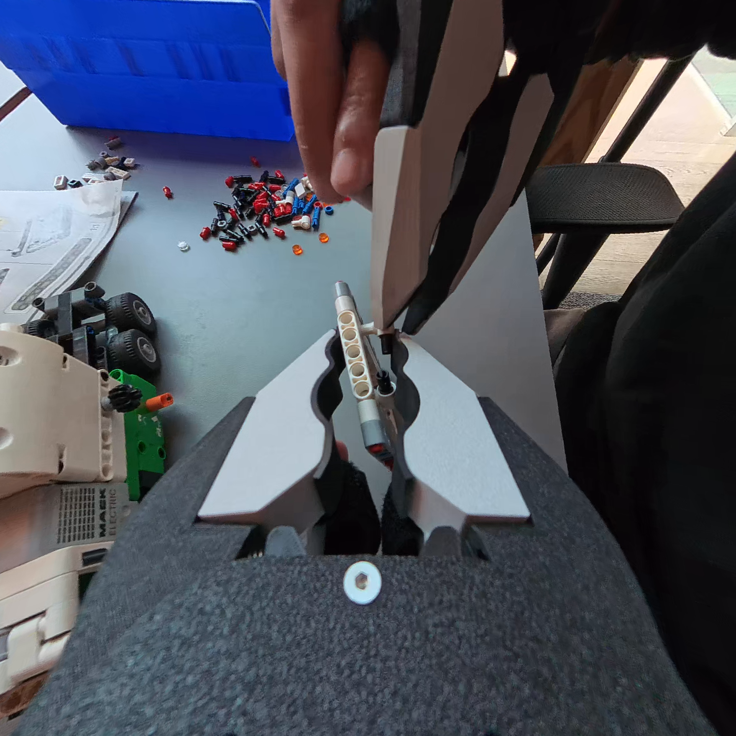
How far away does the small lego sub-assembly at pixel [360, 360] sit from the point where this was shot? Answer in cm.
11.4 cm.
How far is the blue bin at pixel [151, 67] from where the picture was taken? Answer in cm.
27.9 cm.
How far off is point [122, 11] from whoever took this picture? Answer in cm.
24.4 cm.
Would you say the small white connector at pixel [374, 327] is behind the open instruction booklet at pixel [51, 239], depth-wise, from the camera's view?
Nope.
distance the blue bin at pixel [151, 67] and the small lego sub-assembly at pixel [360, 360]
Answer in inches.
14.6 in.
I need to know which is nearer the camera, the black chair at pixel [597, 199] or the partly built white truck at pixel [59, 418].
The partly built white truck.
